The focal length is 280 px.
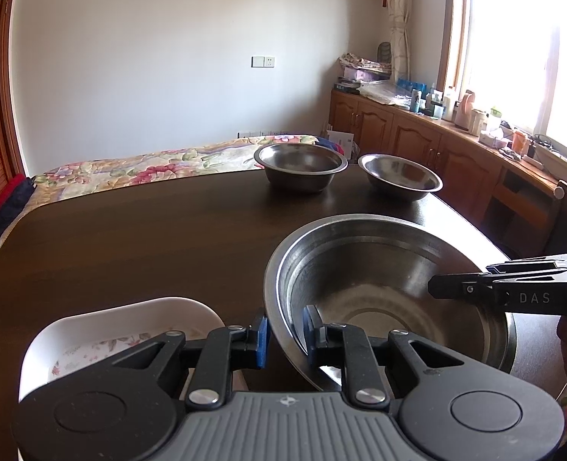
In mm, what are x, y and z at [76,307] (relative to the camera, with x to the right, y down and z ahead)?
(-178, 62, 188)

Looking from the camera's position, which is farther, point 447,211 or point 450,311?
point 447,211

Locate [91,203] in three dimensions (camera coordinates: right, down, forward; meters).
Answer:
(-0.273, -0.044, 0.335)

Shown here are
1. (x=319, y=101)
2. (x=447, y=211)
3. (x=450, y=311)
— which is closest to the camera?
(x=450, y=311)

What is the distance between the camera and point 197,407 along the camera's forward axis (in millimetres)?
53

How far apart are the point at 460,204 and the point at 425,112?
25.45 inches

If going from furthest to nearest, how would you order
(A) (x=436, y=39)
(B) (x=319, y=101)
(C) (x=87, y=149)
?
(B) (x=319, y=101) > (C) (x=87, y=149) > (A) (x=436, y=39)

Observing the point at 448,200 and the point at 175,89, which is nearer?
the point at 448,200

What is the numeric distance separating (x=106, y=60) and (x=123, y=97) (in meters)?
0.320

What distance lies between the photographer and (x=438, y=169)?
1.262m

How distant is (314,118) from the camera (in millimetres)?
2127

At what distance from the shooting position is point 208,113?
184.9cm

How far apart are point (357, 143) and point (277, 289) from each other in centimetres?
191.1

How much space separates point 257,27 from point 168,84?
72.6cm

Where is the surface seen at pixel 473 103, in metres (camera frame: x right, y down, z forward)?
(1.007, -0.706, 1.153)

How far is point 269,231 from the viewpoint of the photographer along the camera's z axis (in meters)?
0.298

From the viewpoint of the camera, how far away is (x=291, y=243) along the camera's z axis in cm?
18.0

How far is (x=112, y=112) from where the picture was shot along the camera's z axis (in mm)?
1568

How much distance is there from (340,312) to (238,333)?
118 mm

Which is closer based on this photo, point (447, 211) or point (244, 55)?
point (447, 211)

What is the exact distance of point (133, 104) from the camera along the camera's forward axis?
160.4cm

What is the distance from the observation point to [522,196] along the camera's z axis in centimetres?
85.6

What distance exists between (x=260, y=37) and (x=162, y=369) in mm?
2115
